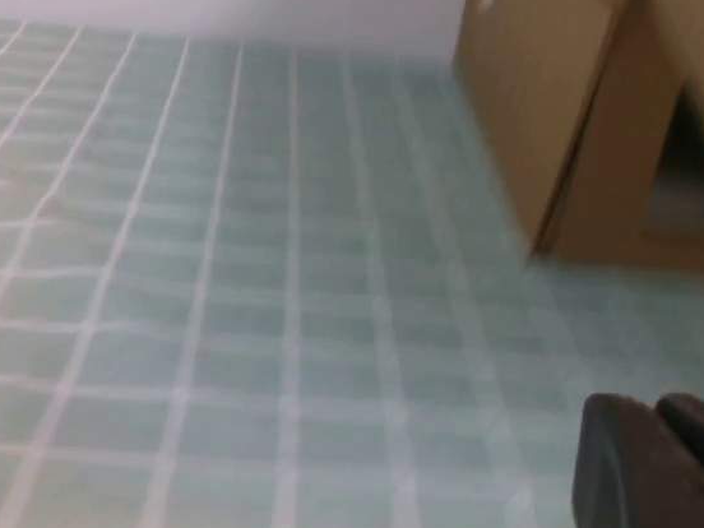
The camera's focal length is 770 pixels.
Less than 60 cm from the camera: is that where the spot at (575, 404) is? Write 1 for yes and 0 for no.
1
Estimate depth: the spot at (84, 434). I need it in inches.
I'd say 11.9 in.
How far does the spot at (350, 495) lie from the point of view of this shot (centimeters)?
I'd estimate 29.8 cm.
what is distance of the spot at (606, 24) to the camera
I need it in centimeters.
It's about 39.8 cm away.
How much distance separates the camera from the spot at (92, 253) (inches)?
The spot at (92, 253) sits about 16.1 in away.
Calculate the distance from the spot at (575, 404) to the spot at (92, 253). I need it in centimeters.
Around 25.6 cm, point to point.
